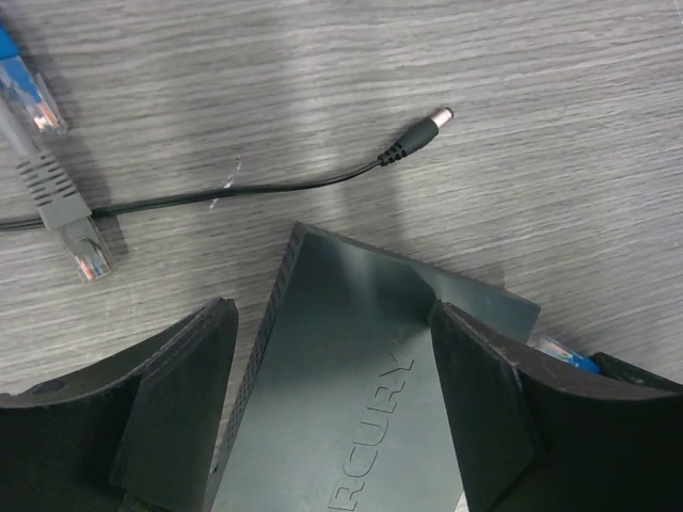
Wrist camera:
lateral correction for the grey network plug seen at (66,213) = left
the black barrel plug seen at (432,126) separation from fingertips (cm) = 8
